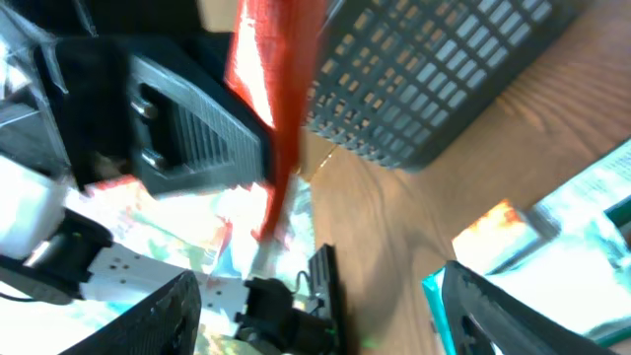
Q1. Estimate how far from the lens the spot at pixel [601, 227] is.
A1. roughly 9.9 in

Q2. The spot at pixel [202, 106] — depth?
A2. roughly 4.0 in

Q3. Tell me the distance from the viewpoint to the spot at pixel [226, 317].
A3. roughly 16.0 in

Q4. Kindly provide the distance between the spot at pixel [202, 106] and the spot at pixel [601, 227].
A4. roughly 12.2 in

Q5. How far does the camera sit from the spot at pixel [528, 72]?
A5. roughly 17.5 in

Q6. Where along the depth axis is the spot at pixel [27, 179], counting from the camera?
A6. roughly 9.6 in

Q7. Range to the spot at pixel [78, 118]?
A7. roughly 5.1 in

